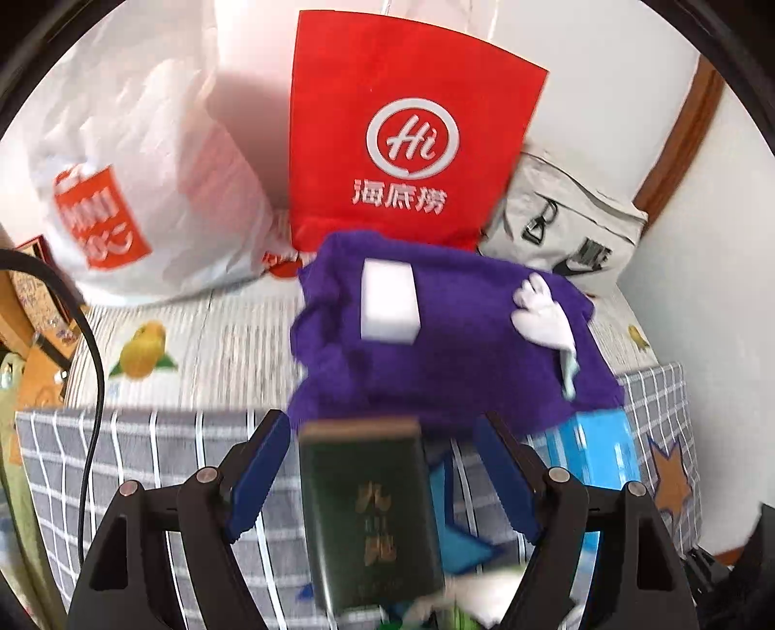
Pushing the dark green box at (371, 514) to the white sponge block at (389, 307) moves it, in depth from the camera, farther
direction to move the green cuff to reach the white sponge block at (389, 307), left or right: left
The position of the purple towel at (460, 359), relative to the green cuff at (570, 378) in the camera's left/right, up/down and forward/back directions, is 4.9 inches left, 0.9 inches up and 0.6 inches forward.
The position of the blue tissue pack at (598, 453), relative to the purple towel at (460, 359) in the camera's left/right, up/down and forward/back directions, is 4.6 inches right, 3.2 inches down and 3.5 inches back.
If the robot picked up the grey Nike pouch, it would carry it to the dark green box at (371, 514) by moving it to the left in the frame.
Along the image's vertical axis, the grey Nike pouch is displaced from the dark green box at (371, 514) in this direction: up.
